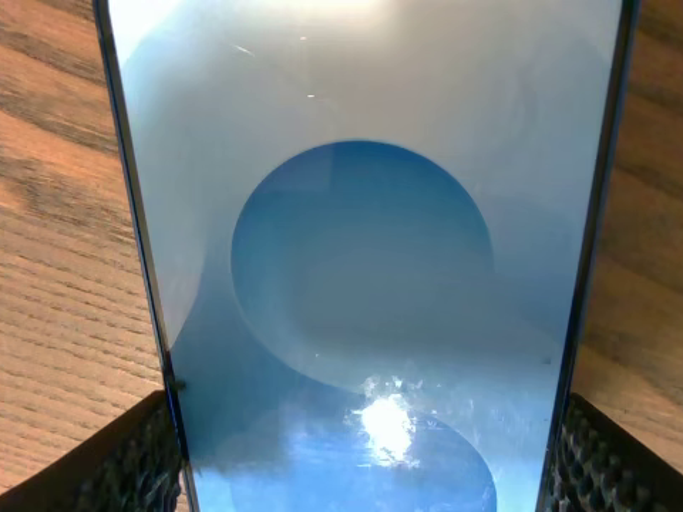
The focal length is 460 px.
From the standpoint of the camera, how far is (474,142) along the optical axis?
0.067 m

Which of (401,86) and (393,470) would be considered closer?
(401,86)

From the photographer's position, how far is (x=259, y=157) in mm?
71

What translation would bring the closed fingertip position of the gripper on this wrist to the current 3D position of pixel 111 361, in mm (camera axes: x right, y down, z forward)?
(-53, -12, 4)

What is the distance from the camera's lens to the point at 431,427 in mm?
84

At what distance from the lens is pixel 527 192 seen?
6.9 centimetres

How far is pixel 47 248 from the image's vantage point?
0.091 m

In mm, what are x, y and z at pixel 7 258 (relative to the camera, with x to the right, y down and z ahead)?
(-64, 0, 92)

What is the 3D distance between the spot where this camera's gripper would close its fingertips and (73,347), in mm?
62

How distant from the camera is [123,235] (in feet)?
0.290

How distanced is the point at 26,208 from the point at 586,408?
0.109 m

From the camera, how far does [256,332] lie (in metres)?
0.081

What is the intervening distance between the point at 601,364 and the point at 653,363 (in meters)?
0.011

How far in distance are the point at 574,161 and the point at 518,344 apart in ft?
0.103

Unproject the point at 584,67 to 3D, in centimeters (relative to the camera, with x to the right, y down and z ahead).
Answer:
(3.4, -2.6, 6.2)

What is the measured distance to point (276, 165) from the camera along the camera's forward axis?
7.1cm

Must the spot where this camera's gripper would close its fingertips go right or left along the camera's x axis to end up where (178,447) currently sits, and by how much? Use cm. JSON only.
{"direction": "left", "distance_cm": 3.7}

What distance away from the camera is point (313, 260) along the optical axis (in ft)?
0.247

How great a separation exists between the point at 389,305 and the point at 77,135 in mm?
61

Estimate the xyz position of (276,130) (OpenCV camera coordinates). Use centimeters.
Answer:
(-0.9, -1.9, 6.9)

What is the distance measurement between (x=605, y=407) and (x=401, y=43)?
0.082 meters

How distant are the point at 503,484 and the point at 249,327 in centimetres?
5.7

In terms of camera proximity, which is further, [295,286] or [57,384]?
[57,384]

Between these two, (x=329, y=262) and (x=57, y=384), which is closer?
(x=329, y=262)
